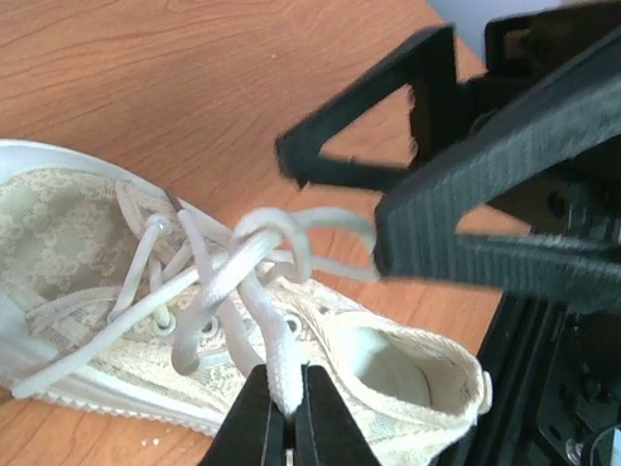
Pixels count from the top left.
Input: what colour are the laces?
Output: white
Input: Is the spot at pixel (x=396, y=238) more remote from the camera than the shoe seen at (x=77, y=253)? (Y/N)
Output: N
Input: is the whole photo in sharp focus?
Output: no, the black gripper parts close to the camera look a bit blurry.
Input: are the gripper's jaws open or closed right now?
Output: they look open, with a gap between the jaw at the bottom and the one on the right.
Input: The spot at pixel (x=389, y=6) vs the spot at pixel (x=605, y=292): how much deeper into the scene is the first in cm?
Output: ~39.2 cm
